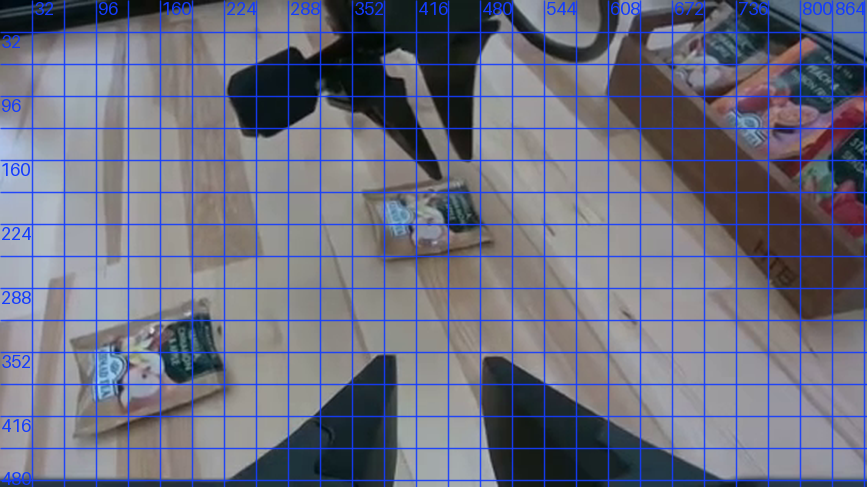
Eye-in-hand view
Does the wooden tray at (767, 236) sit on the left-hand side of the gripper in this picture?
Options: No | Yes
No
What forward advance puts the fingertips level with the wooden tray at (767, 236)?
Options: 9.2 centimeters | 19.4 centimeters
19.4 centimeters
